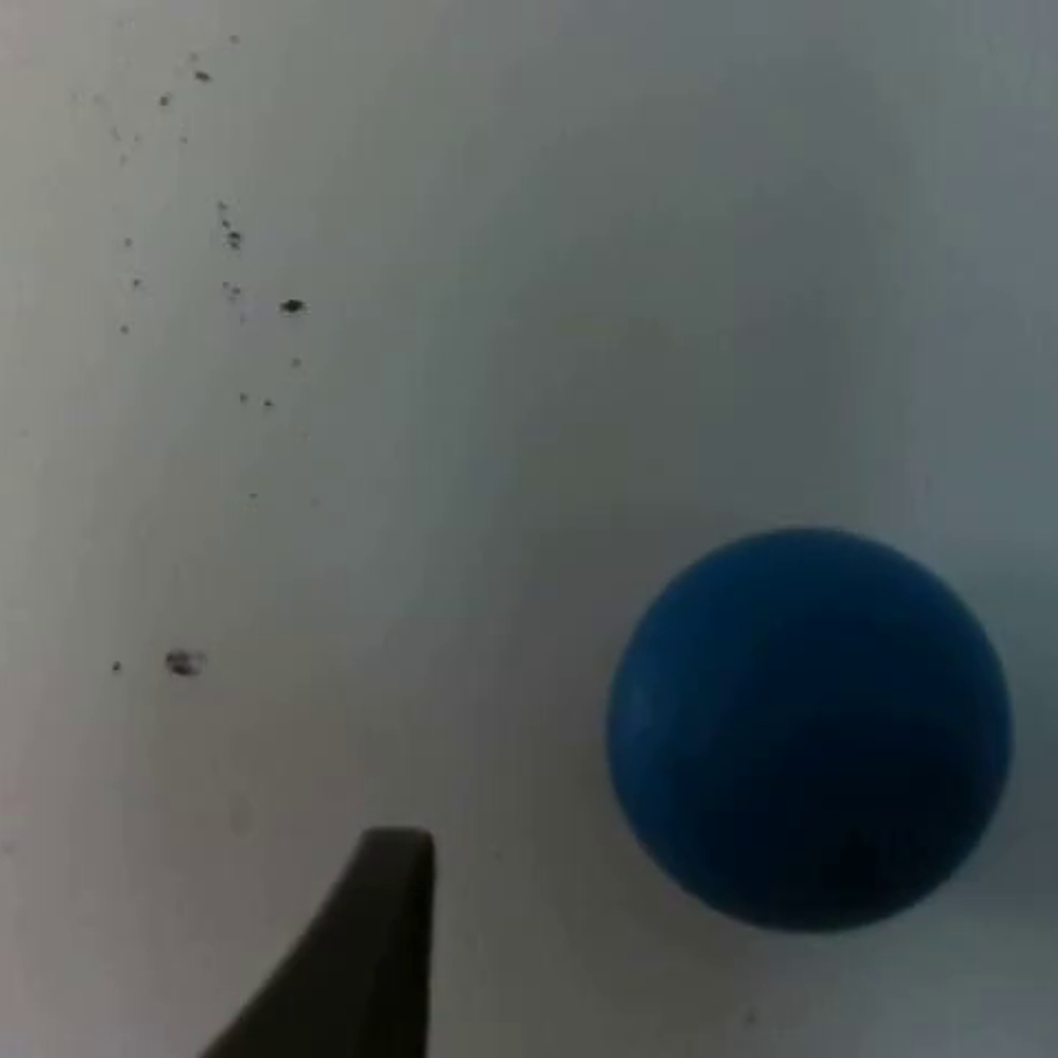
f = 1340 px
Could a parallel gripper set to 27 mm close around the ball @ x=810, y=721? no
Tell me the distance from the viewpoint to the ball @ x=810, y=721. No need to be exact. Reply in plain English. Relative to the camera, the ball @ x=810, y=721 sits at a depth of 14 cm.
